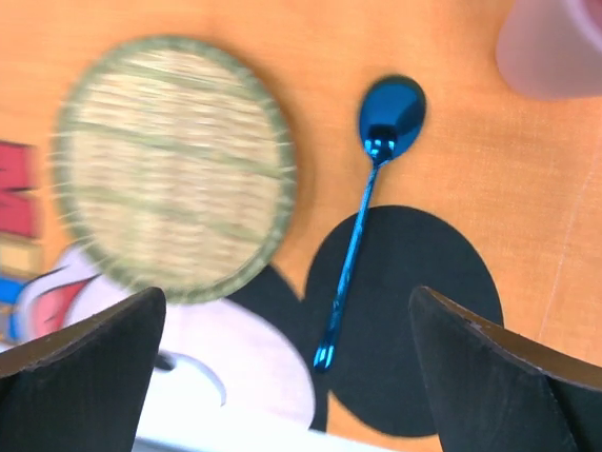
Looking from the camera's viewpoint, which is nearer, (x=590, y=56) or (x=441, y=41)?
(x=590, y=56)

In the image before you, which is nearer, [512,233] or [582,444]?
[582,444]

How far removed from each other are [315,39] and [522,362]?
0.235 metres

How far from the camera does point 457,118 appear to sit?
0.254 m

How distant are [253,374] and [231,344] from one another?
0.095 ft

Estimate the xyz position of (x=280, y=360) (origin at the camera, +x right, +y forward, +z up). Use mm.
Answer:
(-15, 304, -100)

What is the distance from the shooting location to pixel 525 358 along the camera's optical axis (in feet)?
0.280

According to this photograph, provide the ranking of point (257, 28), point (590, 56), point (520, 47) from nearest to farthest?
point (590, 56) → point (520, 47) → point (257, 28)

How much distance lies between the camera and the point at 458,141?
256 mm

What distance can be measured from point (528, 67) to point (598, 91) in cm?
3.6

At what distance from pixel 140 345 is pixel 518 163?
23.3 cm

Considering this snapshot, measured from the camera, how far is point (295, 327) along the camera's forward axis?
29.7 centimetres

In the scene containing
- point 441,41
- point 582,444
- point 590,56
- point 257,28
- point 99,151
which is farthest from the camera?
point 99,151

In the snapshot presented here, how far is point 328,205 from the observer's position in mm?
279

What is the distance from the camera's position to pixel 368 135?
262 mm

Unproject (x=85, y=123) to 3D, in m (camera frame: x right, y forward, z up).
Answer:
(-0.153, 0.292, 0.073)

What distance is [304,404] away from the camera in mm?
305

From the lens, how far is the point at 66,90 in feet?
1.005

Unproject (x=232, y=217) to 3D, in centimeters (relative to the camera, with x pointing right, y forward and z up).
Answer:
(-4.8, 28.6, 0.6)

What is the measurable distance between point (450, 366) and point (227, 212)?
202mm

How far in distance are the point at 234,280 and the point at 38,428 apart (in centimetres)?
20.8

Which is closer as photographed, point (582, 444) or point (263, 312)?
point (582, 444)

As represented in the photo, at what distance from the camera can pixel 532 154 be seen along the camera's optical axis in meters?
0.249
